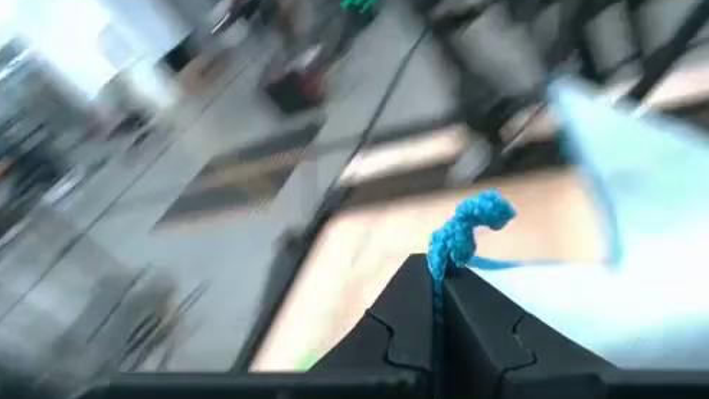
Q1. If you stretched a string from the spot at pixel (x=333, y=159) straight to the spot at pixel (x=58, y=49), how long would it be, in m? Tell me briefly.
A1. The distance from the spot at pixel (x=333, y=159) to the spot at pixel (x=58, y=49) is 3.569 m.

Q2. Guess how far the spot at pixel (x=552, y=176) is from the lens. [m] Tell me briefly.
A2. The z-distance from the camera to the spot at pixel (x=552, y=176) is 0.680 m.

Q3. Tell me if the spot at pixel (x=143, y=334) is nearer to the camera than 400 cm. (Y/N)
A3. Y.

